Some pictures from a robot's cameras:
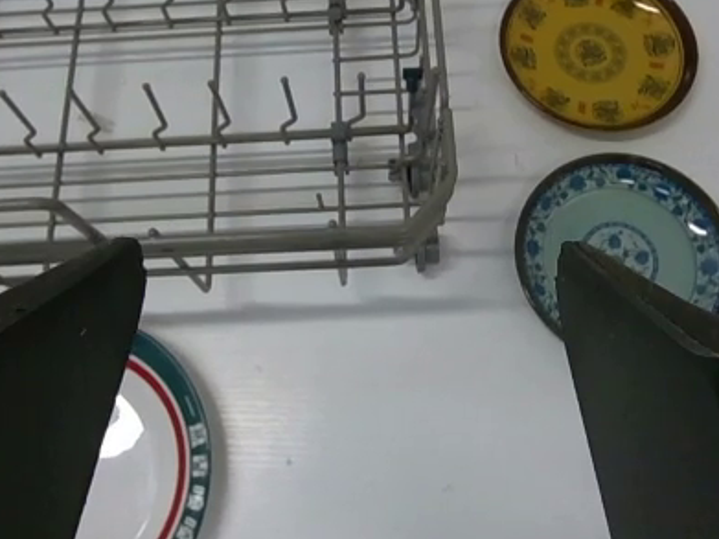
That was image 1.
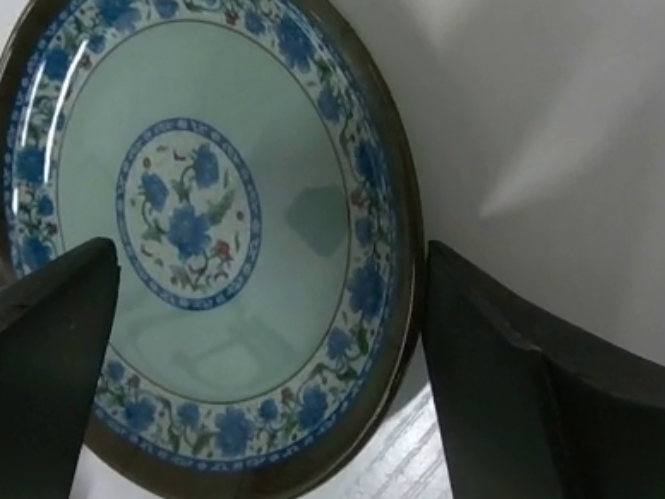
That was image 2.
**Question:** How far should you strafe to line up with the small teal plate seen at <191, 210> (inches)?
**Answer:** 0.8 in left

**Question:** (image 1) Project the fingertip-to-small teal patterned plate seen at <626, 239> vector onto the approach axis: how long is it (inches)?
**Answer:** 8.1 in

